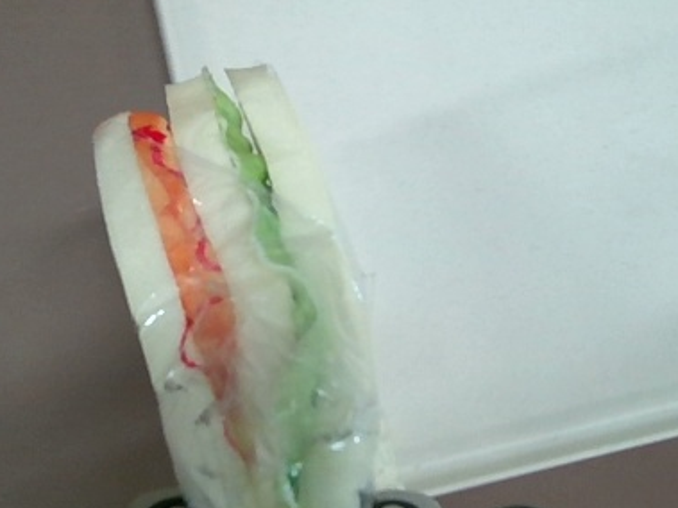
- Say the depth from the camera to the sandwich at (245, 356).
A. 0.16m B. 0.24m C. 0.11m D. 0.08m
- C.
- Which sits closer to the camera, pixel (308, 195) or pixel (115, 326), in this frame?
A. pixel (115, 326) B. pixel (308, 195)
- B.
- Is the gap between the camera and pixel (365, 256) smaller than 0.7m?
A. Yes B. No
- A.
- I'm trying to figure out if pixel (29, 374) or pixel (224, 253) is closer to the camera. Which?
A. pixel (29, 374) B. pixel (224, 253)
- B.
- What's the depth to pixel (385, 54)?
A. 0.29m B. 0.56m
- A.
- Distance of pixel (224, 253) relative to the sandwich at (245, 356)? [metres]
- 0.02m
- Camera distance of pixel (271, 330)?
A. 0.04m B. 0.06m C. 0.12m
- C.
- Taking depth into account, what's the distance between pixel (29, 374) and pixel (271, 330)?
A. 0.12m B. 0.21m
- B.
